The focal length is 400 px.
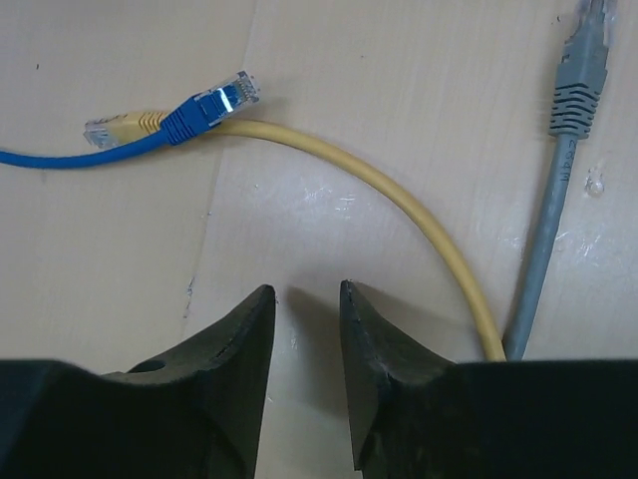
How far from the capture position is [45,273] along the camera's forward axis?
7.56 inches

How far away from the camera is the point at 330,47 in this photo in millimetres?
152

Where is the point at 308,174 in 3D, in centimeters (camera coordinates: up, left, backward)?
(2.6, 0.5, -15.3)

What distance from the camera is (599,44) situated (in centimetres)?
12.1

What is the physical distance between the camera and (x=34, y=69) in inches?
7.72

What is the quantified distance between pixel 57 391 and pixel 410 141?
13.2cm

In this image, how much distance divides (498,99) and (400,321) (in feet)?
0.28

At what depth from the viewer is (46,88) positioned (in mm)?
193

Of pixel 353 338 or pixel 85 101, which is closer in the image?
pixel 353 338

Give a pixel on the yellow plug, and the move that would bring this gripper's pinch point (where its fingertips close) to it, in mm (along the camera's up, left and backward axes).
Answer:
(105, 130), offset (69, 90, -24)

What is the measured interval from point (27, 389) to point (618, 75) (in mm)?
164

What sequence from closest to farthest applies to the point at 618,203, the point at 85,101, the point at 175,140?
the point at 618,203, the point at 175,140, the point at 85,101

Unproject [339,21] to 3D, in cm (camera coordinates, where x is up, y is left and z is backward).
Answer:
(8.5, -0.7, -15.1)

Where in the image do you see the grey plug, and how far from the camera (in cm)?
(583, 60), 11.9 cm

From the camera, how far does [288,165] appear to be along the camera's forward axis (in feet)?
0.51

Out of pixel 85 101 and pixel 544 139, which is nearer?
pixel 544 139

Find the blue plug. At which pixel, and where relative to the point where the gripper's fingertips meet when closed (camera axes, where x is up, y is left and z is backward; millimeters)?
[211,110], offset (68, 35, 4)

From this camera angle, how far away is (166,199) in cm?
17.2

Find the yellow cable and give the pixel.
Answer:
(406, 203)

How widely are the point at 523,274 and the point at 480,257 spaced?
0.048 ft

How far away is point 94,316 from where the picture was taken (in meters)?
0.18
